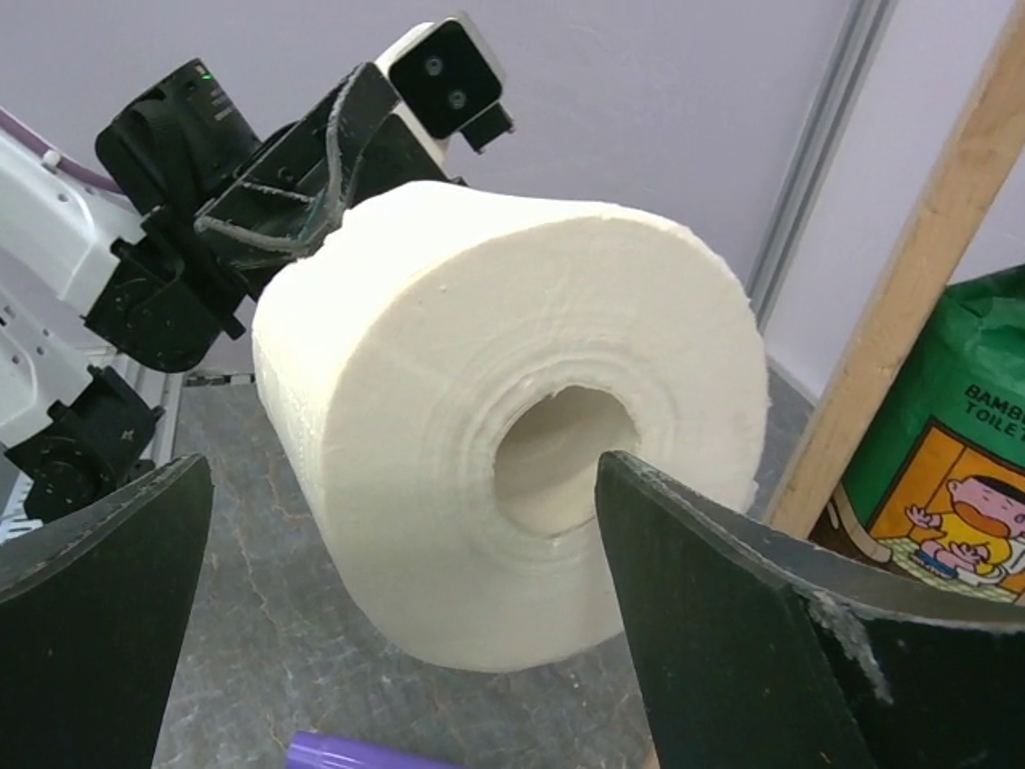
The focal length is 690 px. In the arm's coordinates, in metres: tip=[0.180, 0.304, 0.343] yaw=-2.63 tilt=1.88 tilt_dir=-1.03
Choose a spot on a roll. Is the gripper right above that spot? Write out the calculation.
Roll: at (505, 335)
Going straight down, the gripper lands at: (404, 466)
Offset right in the image ≈ 0.016 m
Offset up in the image ≈ 0.000 m
Image right, in the arm's axes = (cos(yaw), sin(yaw)) = (cos(-2.63), sin(-2.63)) = (-0.872, -0.490)
Image up, in the arm's axes = (-sin(yaw), cos(yaw)) = (0.490, -0.872)
Move = offset right · image right + offset up · image up = 0.016 · (-0.872, -0.490) + 0.000 · (0.490, -0.872) = (-0.014, -0.008) m
New position = tip + move = (0.180, 0.304) + (-0.014, -0.008) = (0.166, 0.296) m
Length of the move = √((-0.014)² + (-0.008)²) = 0.016 m
Lined up (within 0.02 m)? 0.016 < 0.02, so yes
